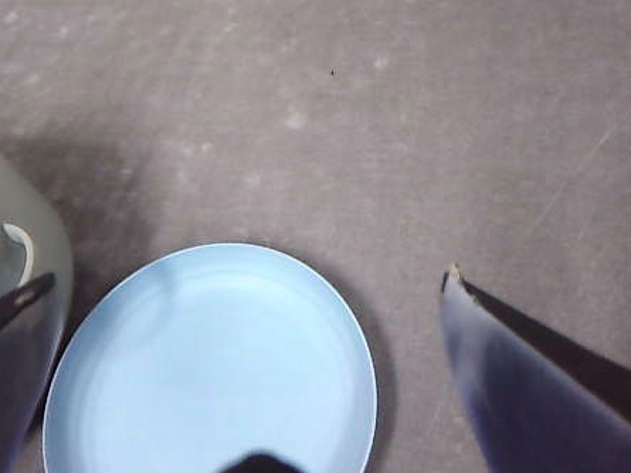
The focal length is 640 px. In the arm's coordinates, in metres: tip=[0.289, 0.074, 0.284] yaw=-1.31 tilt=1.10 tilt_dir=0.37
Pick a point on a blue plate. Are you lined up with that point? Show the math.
Blue plate: at (226, 353)
Where the gripper would land, going straight down: below the image
Error right in the image ≈ -0.066 m
Error up in the image ≈ 0.111 m
Image right, in the arm's axes = (cos(yaw), sin(yaw)) = (cos(-1.31), sin(-1.31)) = (0.258, -0.966)
Image up, in the arm's axes = (-sin(yaw), cos(yaw)) = (0.966, 0.258)
Move = error right × image right + error up × image up = -0.066 × (0.258, -0.966) + 0.111 × (0.966, 0.258) = (0.090, 0.092) m
Goal = tip + move = (0.289, 0.074) + (0.090, 0.092) = (0.379, 0.166) m
Distance to move = √(0.090² + 0.092²) = 0.129 m
Lined up (within 0.02 m)? 0.129 ≥ 0.02, so no
